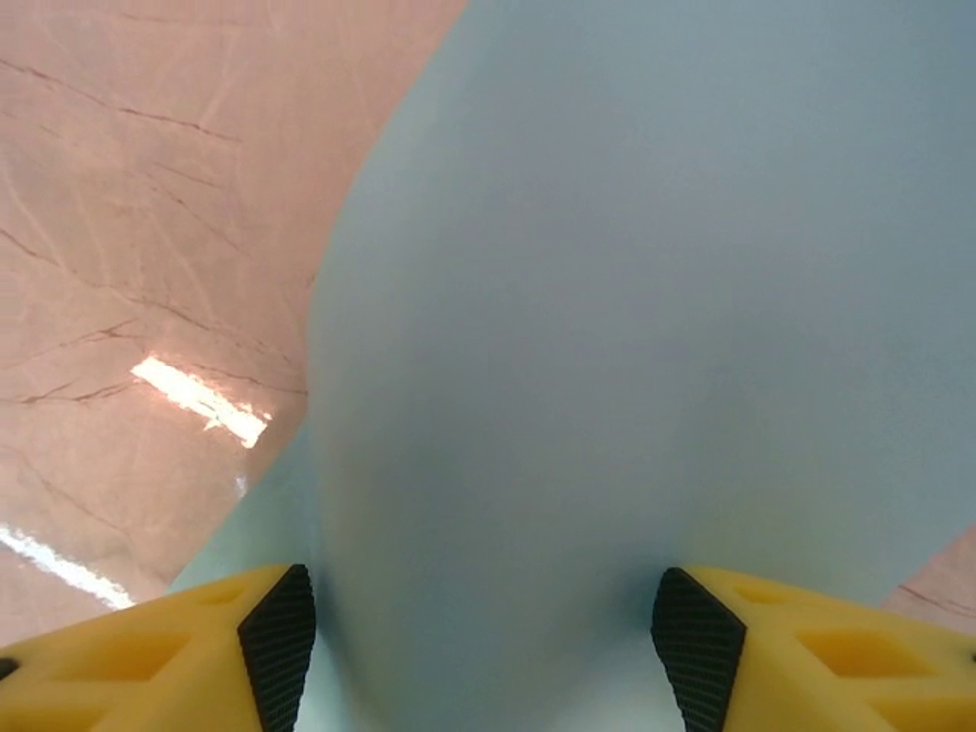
Work out whether, in its camera frame, the gripper shifts up or down to point straight at the light-blue paper located at (642, 321).
up
Forward distance along the gripper's axis, fingertips to the light-blue paper located at (642, 321)? I need it in centimetres.
0.7 cm
Tell me whether the light-blue paper located at (642, 321) is left or right of the end effector.
right
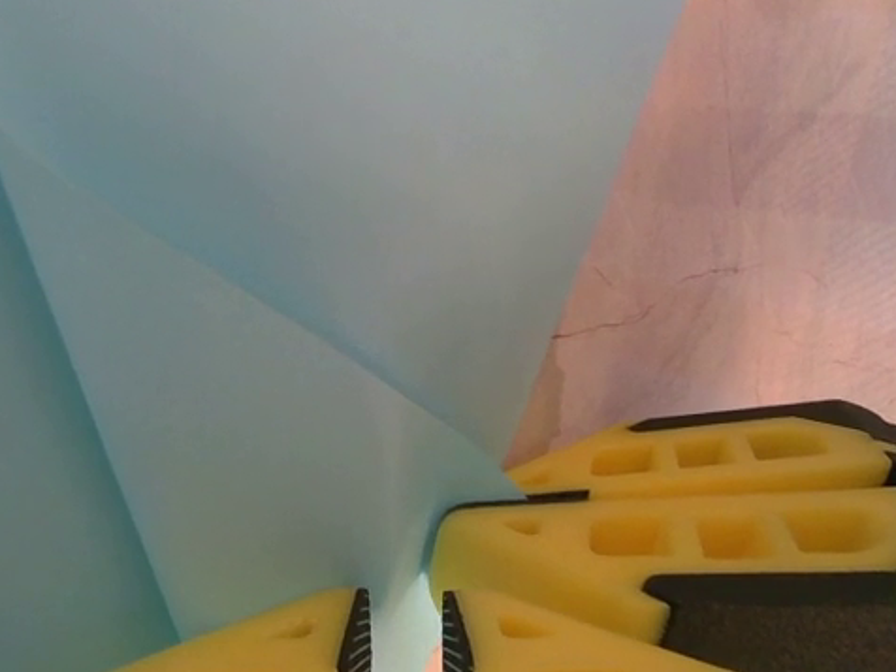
Work out whether, in its camera frame, the gripper shifts up or down to point straight at the light-blue sheet located at (300, 142).
up
Forward distance along the gripper's axis, fingertips to the light-blue sheet located at (300, 142)? I need it in centimetres.
1.6 cm
Tell me whether the light-blue sheet located at (300, 142) is left or right of the end effector.
left
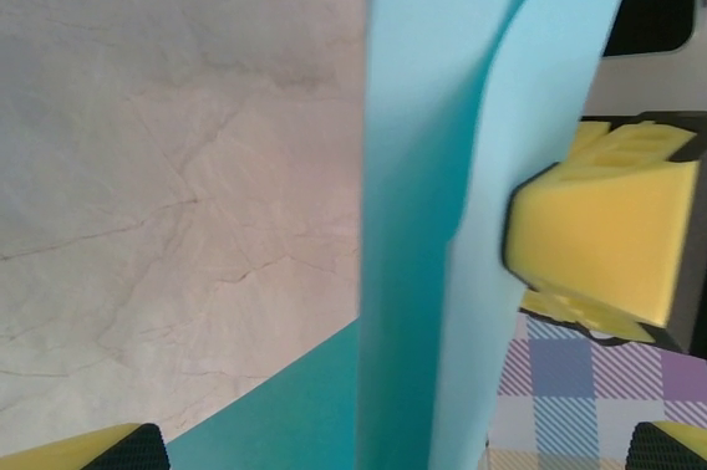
Work out whether, in its camera frame, the gripper shifts up or down to point straight at the light-blue paper located at (486, 50).
up
Forward distance along the gripper's axis, fingertips to the light-blue paper located at (486, 50)? I need it in centimetres.
1.4 cm
Tell me whether the light-blue paper located at (486, 50) is left or right of the end effector.
right
